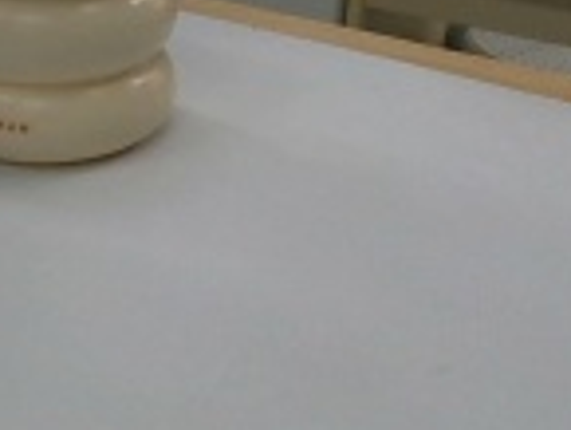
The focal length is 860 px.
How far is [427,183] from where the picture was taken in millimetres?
338

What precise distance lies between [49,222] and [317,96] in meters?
0.16

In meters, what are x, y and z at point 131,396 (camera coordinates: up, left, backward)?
(-0.048, 0.041, -0.220)

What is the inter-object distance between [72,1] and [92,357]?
13.3 cm

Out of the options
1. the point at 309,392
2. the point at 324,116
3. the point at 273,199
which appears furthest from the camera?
the point at 324,116

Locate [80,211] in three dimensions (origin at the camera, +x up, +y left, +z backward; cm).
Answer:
(0.1, 7.3, -30.0)

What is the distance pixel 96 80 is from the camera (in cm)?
31.6

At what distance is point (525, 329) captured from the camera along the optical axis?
0.26 m

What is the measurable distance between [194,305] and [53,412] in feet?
0.19

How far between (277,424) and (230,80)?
0.23 meters

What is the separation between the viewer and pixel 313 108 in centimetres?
39.5

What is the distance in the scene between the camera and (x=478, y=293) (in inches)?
10.82

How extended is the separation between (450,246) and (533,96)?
0.513 ft

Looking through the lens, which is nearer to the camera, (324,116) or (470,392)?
(470,392)

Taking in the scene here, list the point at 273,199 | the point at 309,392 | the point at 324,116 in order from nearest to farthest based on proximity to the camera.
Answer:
the point at 309,392 < the point at 273,199 < the point at 324,116

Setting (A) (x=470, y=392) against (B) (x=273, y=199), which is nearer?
(A) (x=470, y=392)

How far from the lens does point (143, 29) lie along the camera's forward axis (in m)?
0.32

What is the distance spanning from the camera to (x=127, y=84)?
0.33 metres

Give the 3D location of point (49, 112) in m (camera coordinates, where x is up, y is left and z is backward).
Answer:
(0.038, 0.087, -0.310)

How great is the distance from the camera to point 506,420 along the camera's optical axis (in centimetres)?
22.6

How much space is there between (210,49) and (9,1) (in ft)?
0.57

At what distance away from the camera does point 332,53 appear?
1.512 feet
